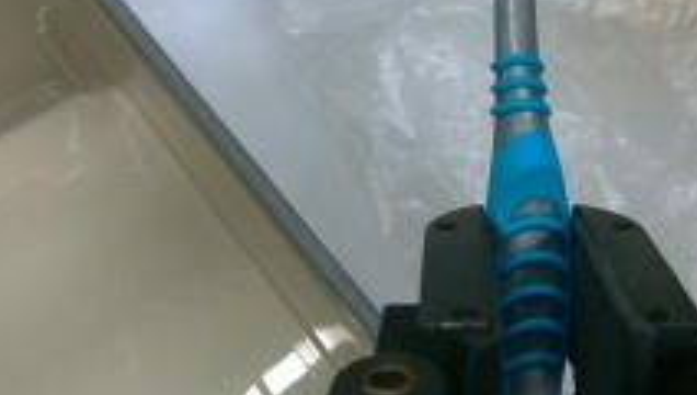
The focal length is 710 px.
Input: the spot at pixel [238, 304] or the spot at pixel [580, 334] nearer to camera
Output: The spot at pixel [580, 334]
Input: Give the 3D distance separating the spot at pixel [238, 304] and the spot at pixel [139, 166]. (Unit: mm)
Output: About 67 mm
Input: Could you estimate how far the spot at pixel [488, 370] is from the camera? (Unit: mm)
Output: About 74 mm
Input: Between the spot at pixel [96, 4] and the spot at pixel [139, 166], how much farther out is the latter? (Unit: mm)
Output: About 63 mm
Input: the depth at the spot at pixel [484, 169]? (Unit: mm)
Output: About 267 mm
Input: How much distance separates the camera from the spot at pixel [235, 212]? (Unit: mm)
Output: About 261 mm
